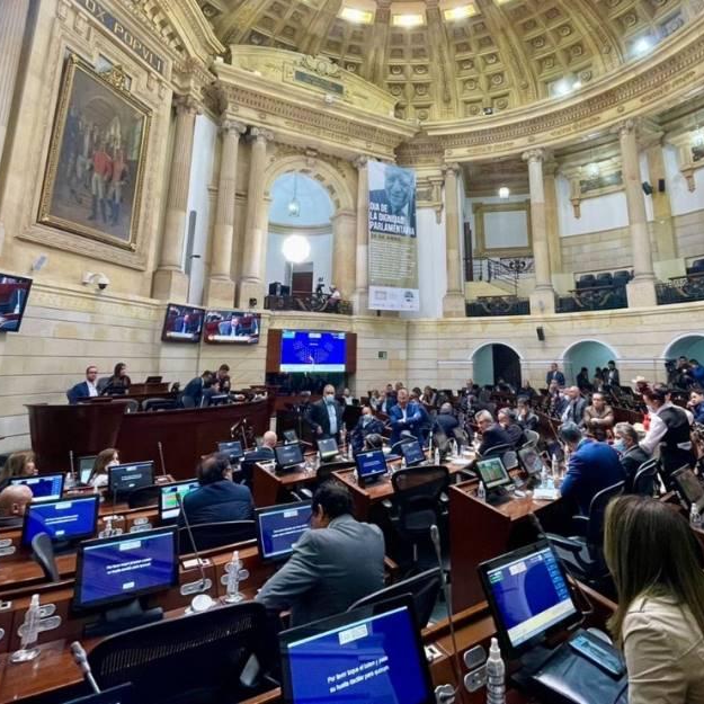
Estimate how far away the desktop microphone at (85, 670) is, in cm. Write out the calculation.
Opposite edges: (74, 641), (95, 693)
Real size across the line of sight ≈ 16.2 cm
Apparent size = √((95 − 74)² + (693 − 641)²) = 56 px
Focal length ≈ 430 px
Distance from the camera = focal length × real size ÷ apparent size = 430 × 16.2 ÷ 56 = 124.4 cm
